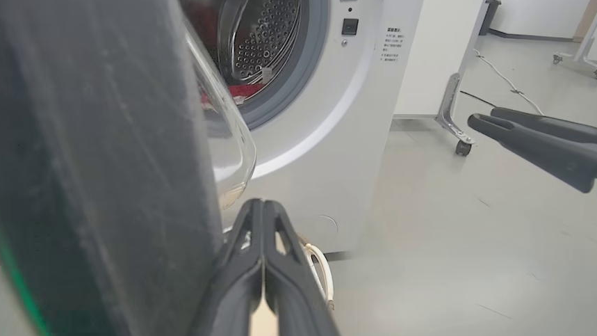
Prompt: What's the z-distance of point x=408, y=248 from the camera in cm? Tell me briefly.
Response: Around 76.6 cm.

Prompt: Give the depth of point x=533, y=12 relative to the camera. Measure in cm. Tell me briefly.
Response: That's 246.0 cm.

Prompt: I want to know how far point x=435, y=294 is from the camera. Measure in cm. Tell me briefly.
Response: It's 67.0 cm away.

